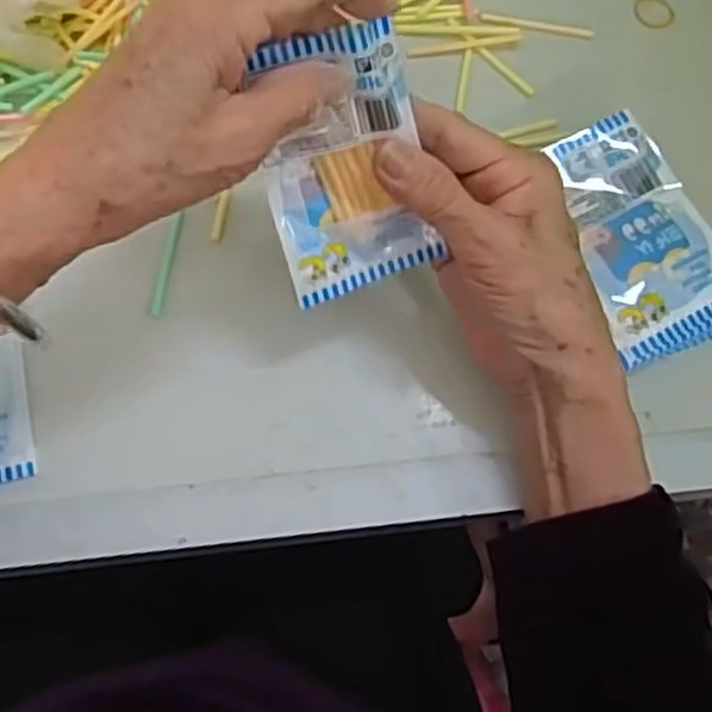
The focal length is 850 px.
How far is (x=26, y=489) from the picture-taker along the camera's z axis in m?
0.366

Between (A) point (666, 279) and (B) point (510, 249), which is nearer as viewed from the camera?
(B) point (510, 249)

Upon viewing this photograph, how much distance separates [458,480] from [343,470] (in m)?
0.050

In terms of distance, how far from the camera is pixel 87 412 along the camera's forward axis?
37.5 centimetres

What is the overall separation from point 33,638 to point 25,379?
0.285 meters

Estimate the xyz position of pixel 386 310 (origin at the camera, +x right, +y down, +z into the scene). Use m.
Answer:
(0.014, -0.023, 0.395)

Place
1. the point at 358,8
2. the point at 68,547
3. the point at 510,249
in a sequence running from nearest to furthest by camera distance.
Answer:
the point at 358,8, the point at 510,249, the point at 68,547

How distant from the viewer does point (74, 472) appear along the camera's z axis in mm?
370

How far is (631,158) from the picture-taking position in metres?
0.398

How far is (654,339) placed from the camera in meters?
0.383

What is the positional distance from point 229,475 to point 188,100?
184mm

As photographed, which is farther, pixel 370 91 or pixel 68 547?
pixel 68 547

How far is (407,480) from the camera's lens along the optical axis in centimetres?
37.9

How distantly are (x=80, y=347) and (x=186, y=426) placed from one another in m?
0.059

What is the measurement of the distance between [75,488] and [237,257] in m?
0.123

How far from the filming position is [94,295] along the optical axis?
1.267 ft

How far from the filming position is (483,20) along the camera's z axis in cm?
44.3

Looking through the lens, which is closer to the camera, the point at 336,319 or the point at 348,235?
the point at 348,235

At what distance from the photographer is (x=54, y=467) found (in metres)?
0.369

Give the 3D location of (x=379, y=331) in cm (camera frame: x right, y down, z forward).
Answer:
(1.0, -1.3, 39.2)

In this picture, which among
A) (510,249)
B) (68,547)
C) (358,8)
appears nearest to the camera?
(358,8)

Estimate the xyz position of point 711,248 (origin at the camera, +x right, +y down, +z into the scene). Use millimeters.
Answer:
(160, -50, 386)

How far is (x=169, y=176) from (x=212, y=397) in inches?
6.14
